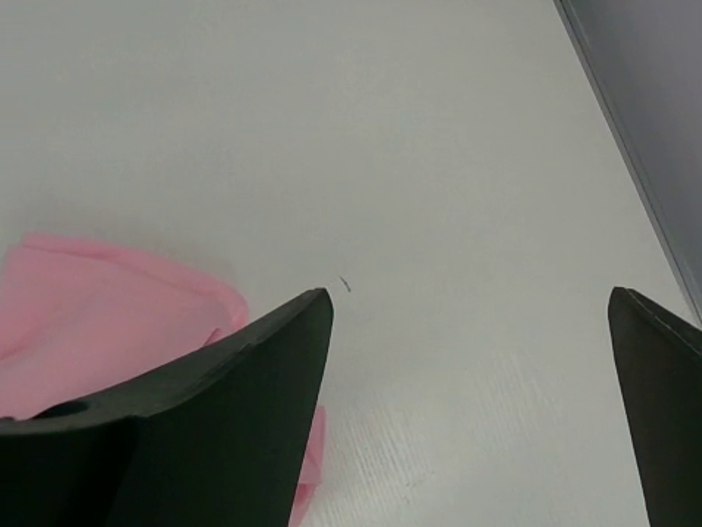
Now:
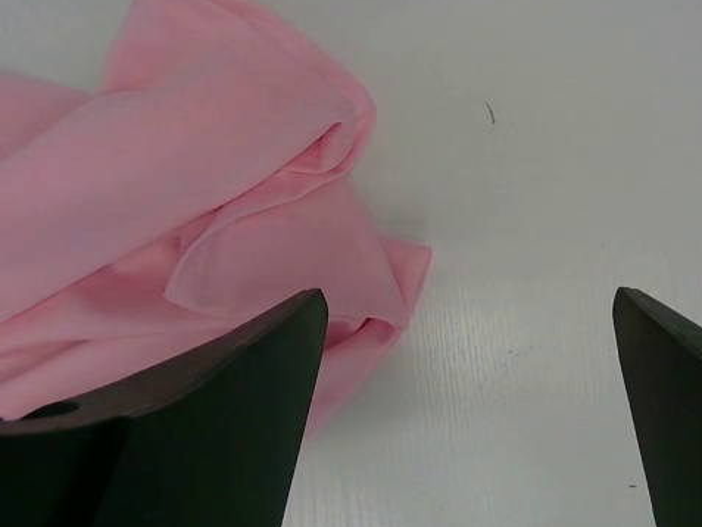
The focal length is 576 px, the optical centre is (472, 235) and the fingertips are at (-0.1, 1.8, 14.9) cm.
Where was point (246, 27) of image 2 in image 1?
[116, 268]
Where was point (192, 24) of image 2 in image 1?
[63, 278]
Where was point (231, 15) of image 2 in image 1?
[100, 261]
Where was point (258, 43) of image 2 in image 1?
[130, 277]
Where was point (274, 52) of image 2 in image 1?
[147, 280]
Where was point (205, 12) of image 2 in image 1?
[74, 265]
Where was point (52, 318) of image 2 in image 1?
out of view
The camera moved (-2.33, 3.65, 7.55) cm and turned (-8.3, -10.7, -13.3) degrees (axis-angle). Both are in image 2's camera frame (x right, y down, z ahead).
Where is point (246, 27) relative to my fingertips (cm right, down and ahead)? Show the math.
Match in image 1: (116, 268)
Lens distortion: small
With the camera's turn undone = (116, 268) rotated by (8.3, 10.7, 13.3) degrees = (258, 121)
Disparity in y = 121 - 27 = 94 px
Pixels from centre = 121 - 235 = -114 px
Depth = (focal length * move down - pixels from centre * move ahead) / disparity = (576 * 3.65 - (-114) * 7.55) / 94 = (2102.4 - (-860.7)) / 94 = 2963.1 / 94 = 31.5 cm
Right of the camera: about -12.5 cm
Down from the camera: about -11.5 cm
From the fingertips = (right, down, depth) - fingertips = (-12.5, -11.5, 31.5) - (-0.1, 1.8, 14.9) = (-12.4, -13.3, 16.6) cm
Between the fingers? no
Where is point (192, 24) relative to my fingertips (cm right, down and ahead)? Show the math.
Match in image 1: (63, 278)
Lens distortion: small
With the camera's turn undone = (63, 278) rotated by (8.3, 10.7, 13.3) degrees = (214, 120)
Disparity in y = 120 - 24 = 96 px
Pixels from centre = 120 - 235 = -115 px
Depth = (focal length * move down - pixels from centre * move ahead) / disparity = (576 * 3.65 - (-115) * 7.55) / 96 = (2102.4 - (-868.25)) / 96 = 2970.65 / 96 = 30.9 cm
Right of the camera: about -15.2 cm
Down from the camera: about -11.5 cm
From the fingertips = (right, down, depth) - fingertips = (-15.2, -11.5, 30.9) - (-0.1, 1.8, 14.9) = (-15.1, -13.3, 16.0) cm
Between the fingers? no
